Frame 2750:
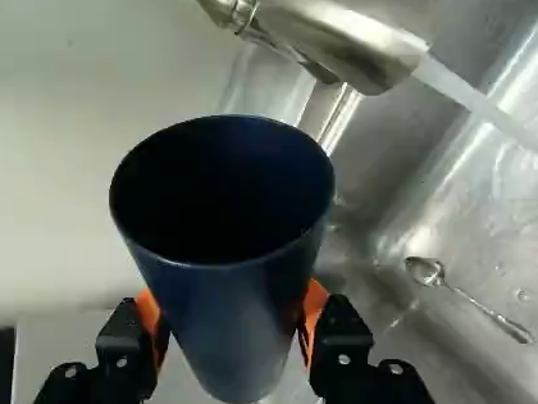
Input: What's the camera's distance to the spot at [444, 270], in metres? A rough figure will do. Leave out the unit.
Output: 0.49
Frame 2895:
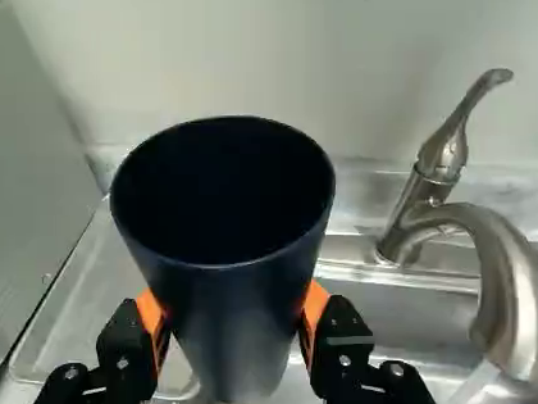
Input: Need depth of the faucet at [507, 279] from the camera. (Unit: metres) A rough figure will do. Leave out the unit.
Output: 0.23
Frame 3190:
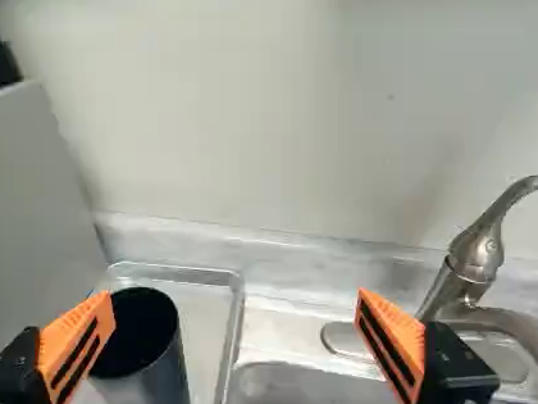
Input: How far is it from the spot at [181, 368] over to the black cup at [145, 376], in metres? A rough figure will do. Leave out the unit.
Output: 0.06
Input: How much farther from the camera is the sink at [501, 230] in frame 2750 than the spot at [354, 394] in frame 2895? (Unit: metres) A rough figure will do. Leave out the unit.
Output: 0.35
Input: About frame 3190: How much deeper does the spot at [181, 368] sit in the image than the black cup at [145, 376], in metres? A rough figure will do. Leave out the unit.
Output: 0.05
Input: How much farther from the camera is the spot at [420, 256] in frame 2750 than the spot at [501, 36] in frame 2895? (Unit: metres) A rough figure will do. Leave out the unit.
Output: 0.13
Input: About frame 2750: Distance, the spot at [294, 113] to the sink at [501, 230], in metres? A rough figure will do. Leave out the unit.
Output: 0.33
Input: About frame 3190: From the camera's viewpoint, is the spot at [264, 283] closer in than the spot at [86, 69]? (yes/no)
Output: No.
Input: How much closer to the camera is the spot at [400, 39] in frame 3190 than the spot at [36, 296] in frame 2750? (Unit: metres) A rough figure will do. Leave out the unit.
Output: 0.14
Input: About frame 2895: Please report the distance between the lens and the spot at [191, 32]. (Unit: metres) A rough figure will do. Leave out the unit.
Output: 0.40
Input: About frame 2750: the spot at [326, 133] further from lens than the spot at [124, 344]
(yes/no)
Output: Yes.
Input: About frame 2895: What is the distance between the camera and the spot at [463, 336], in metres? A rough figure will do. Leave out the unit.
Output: 0.52
